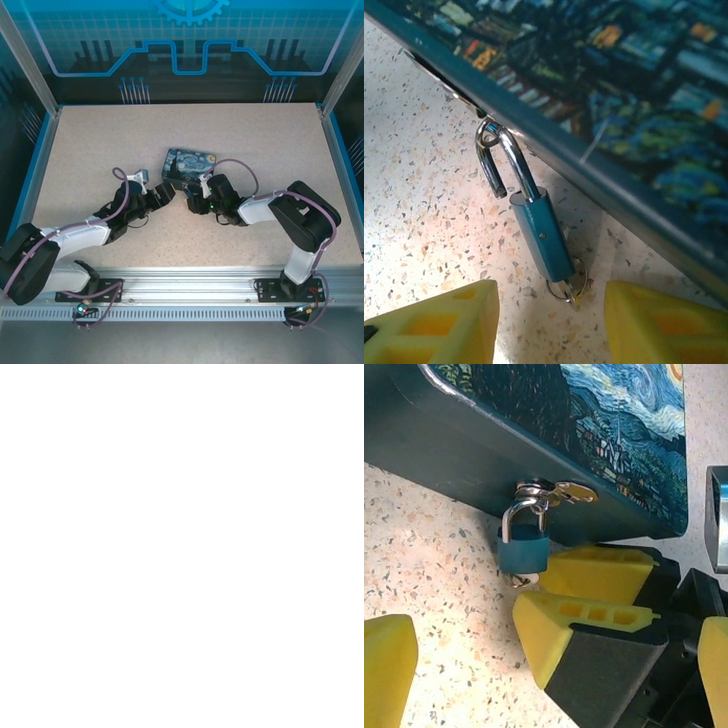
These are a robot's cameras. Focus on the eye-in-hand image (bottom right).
I'd like the distance from the camera to the key at (520,578). In metres, please. Answer in a sentence.
Its depth is about 0.203 m.
aligned with the key at (520,578) within 0.031 m? Yes or no?
no
